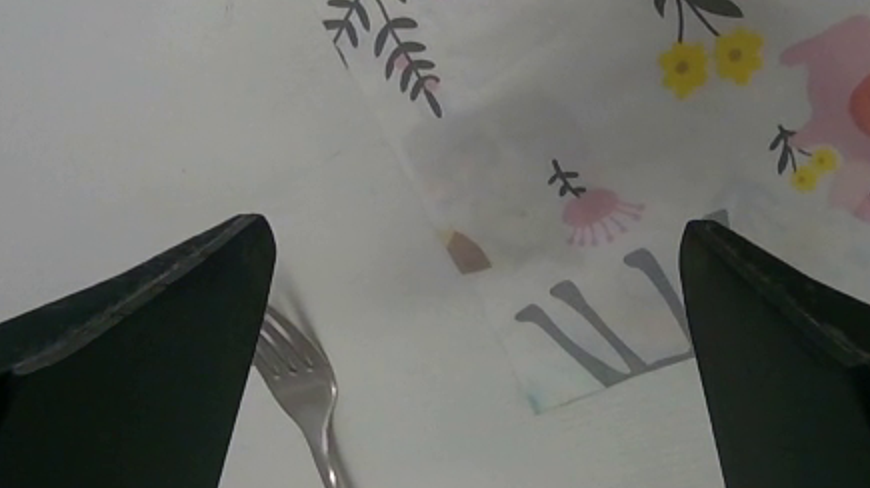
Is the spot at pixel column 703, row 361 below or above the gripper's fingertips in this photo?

In the photo, the spot at pixel column 703, row 361 is below the gripper's fingertips.

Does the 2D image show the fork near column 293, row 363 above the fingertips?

No.

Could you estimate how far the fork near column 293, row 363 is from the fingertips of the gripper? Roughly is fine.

It's 6 in.

